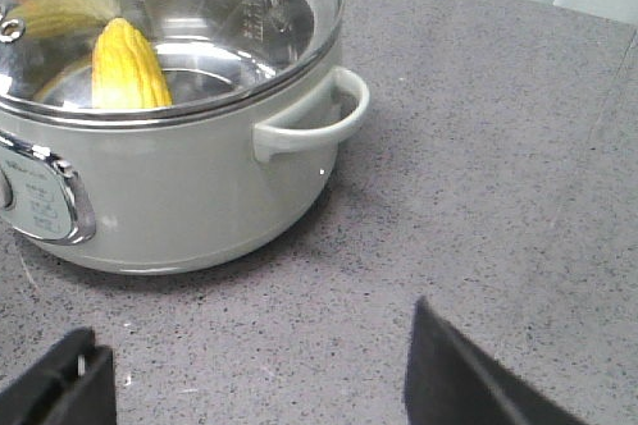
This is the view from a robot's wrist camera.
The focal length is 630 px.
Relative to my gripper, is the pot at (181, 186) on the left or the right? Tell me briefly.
It's left for the pot.
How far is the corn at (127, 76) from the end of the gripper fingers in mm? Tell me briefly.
Looks like 318 mm.
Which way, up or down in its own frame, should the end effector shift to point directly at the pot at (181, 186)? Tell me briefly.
It's down.
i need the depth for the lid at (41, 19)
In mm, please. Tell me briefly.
I'd say 405 mm.
